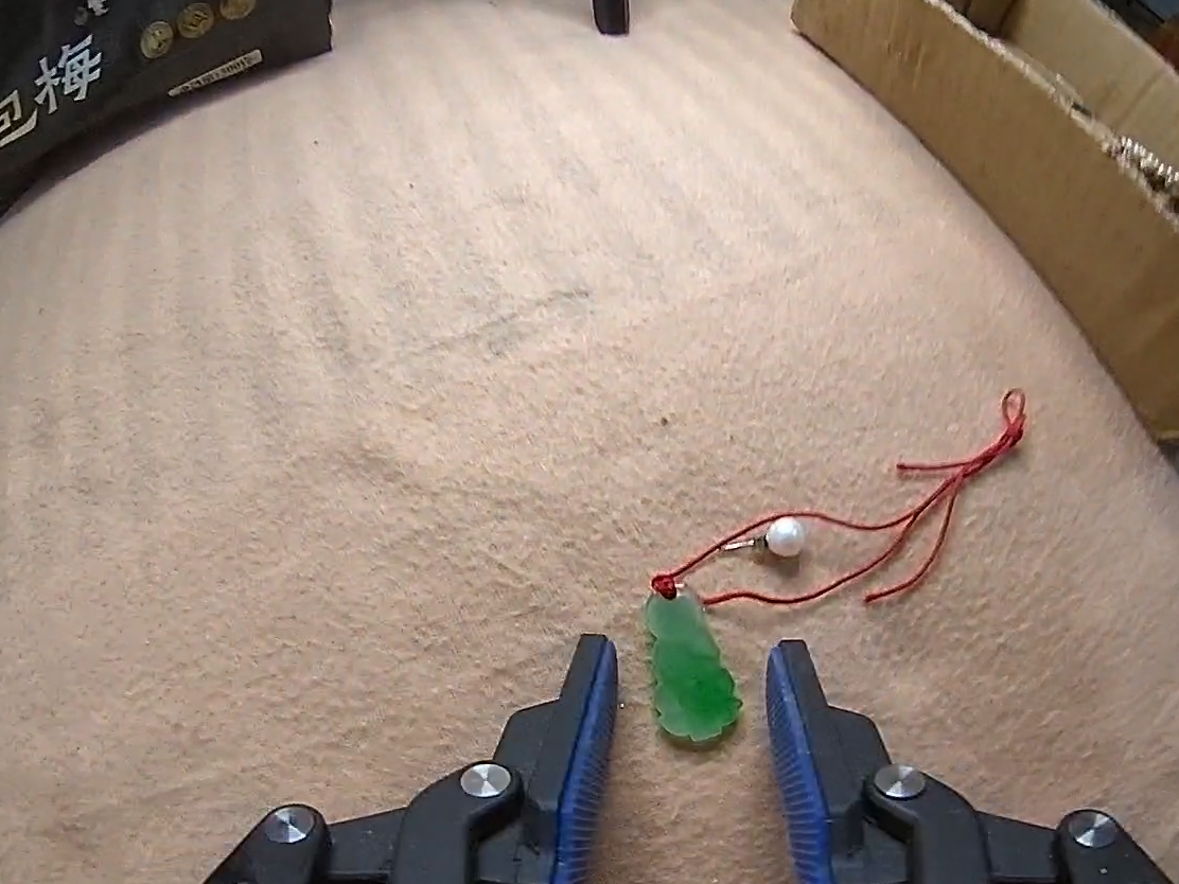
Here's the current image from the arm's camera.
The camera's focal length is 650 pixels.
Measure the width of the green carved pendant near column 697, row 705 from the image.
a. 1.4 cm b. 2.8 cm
a
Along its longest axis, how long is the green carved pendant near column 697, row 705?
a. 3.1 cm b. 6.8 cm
a
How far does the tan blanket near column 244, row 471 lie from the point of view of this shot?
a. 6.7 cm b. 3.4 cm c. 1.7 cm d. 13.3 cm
d
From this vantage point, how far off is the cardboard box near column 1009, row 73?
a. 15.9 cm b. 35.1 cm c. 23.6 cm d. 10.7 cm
a
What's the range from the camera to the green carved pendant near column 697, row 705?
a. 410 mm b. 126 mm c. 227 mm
b
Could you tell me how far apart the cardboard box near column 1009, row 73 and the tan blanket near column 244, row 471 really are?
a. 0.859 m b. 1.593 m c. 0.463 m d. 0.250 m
d
